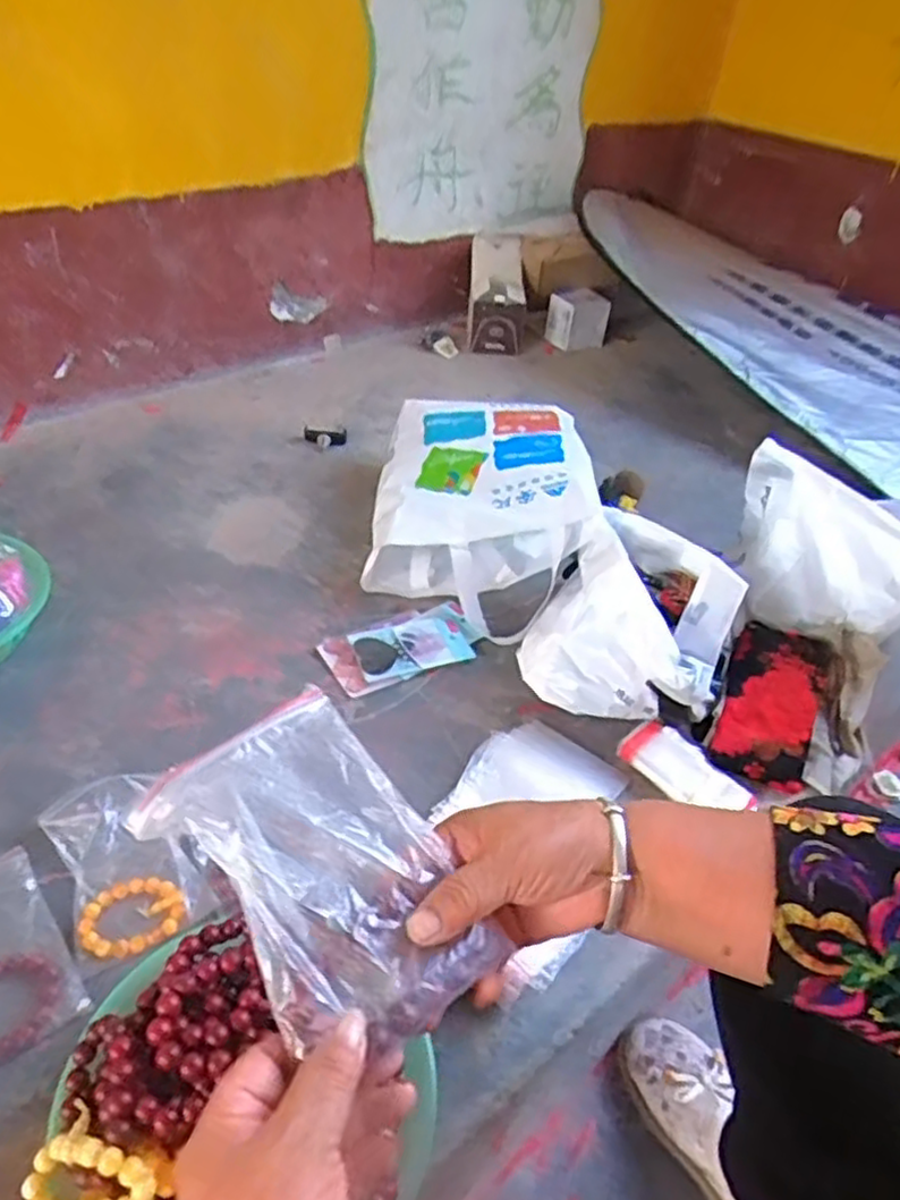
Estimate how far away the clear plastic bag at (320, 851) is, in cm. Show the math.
Edges: (217, 746), (427, 1032)
Physical size ≈ 16.2 cm
Size in pixels = √((427 − 217)² + (1032 − 746)²) = 355 px
Focal length ≈ 780 px
Distance from the camera = focal length × physical size / size in pixels = 780 × 16.2 / 355 = 35.6 cm
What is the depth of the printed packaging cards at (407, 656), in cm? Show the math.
Edges: (330, 673), (471, 628)
Physical size ≈ 17.4 cm
Size in pixels = √((471 − 330)² + (673 − 628)²) = 148 px
Distance from the camera = focal length × physical size / size in pixels = 780 × 17.4 / 148 = 91.7 cm
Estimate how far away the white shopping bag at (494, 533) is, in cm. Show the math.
Edges: (492, 402), (492, 642)
Physical size ≈ 32.1 cm
Size in pixels = 642 − 402 = 240 px
Distance from the camera = focal length × physical size / size in pixels = 780 × 32.1 / 240 = 104.3 cm
